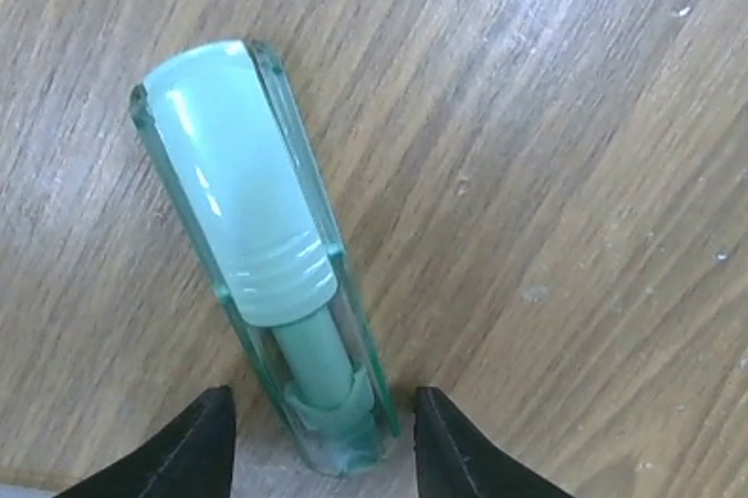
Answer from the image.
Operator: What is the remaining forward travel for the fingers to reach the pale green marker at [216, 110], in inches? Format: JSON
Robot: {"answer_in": 0.9}
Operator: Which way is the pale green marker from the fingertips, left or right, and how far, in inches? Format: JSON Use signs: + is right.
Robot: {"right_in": -0.6}
